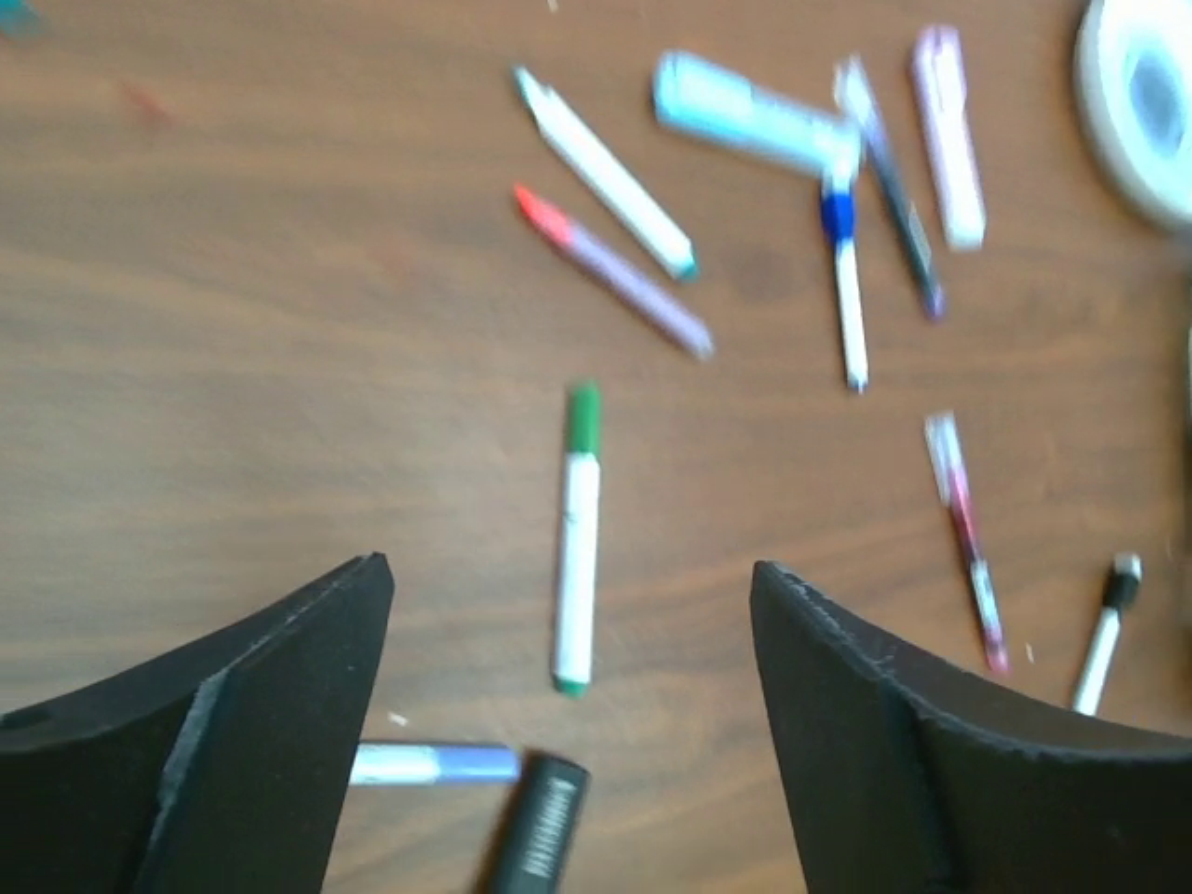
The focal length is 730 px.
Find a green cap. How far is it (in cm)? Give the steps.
Location: (585, 395)
Opposite edges: (584, 382), (584, 453)
Size in pixels = 453 - 382 = 71 px
Actual size ≈ 2.9 cm
Depth = focal length * actual size / size in pixels = 730 * 2.9 / 71 = 29.8 cm
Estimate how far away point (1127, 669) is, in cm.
45.1
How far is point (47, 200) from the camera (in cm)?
22.7
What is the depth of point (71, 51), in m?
0.234
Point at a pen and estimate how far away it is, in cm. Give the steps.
Location: (578, 243)
Opposite edges: (514, 193), (712, 349)
Size in pixels = sqrt((712 - 514)^2 + (349 - 193)^2) = 252 px
Actual size ≈ 11.0 cm
Depth = focal length * actual size / size in pixels = 730 * 11.0 / 252 = 31.9 cm
